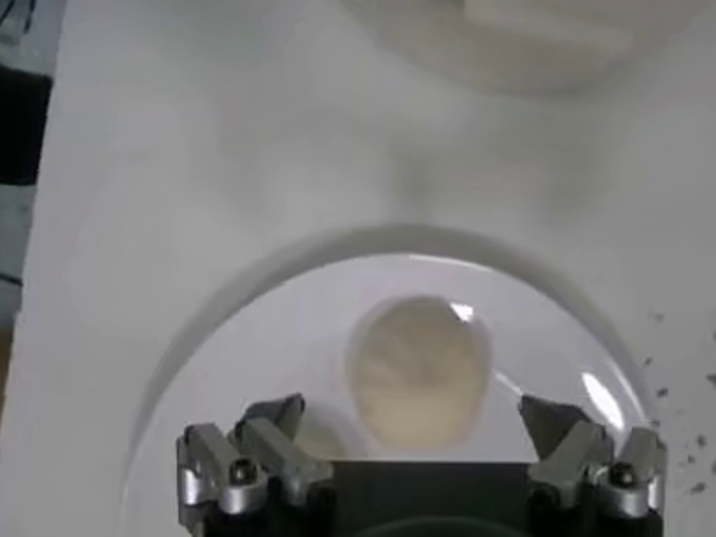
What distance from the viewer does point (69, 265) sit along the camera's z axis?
337mm

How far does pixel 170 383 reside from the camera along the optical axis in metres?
0.330

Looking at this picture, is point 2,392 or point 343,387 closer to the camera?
point 343,387

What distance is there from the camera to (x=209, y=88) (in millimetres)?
356

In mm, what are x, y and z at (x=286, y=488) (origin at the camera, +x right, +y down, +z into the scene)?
(-19, 58, 150)

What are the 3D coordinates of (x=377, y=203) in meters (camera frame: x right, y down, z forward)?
(0.012, -0.039, 0.351)

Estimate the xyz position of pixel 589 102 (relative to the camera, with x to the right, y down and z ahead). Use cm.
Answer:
(15.2, -10.9, 36.8)

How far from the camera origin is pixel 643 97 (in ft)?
1.214

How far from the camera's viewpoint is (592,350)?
1.063 feet

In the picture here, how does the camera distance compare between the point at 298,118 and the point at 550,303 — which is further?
the point at 298,118

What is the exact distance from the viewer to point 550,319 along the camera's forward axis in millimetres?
322

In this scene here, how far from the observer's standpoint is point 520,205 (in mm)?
356

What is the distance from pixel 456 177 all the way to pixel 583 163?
0.279ft

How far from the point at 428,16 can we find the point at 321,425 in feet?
0.855

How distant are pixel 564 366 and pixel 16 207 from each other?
2.652 ft

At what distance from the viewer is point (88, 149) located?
0.347m

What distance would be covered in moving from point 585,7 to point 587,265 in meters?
0.149

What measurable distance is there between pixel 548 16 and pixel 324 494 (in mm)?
268

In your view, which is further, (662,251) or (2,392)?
(2,392)

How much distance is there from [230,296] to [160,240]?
0.173 feet

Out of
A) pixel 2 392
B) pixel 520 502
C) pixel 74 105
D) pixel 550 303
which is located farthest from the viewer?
pixel 2 392

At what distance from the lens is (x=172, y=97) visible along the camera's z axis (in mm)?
354

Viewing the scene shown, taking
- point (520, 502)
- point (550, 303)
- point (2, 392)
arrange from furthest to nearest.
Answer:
1. point (2, 392)
2. point (550, 303)
3. point (520, 502)
